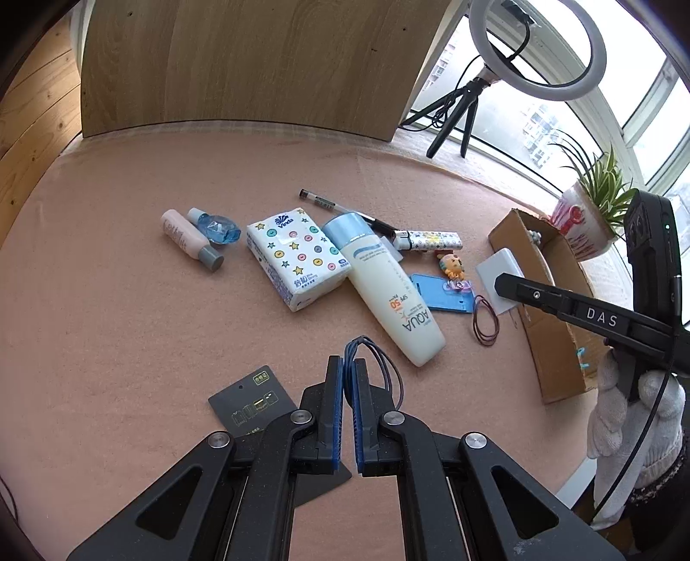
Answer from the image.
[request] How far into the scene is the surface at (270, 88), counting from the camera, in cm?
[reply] roughly 28.4 cm
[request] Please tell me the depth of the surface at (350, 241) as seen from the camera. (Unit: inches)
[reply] roughly 8.5 in
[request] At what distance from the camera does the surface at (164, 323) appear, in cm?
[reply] roughly 15.9 cm
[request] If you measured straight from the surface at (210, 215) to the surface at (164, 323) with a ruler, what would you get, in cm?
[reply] roughly 9.9 cm
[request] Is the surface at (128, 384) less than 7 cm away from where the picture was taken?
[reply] no
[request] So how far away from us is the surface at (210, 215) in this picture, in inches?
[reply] roughly 7.9 in
